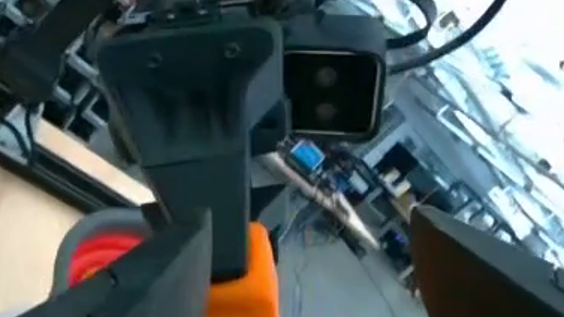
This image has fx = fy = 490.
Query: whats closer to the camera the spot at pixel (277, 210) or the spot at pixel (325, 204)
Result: spot at pixel (277, 210)
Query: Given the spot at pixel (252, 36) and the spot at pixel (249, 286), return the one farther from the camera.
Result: spot at pixel (252, 36)
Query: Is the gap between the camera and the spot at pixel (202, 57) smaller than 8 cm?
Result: No.
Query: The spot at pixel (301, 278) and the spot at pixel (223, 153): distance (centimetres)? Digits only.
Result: 406
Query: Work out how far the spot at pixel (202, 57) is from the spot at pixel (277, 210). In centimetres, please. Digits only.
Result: 8
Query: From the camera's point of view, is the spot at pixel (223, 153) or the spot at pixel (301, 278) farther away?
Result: spot at pixel (301, 278)
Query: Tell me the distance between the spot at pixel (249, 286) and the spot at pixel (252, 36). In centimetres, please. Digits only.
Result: 7
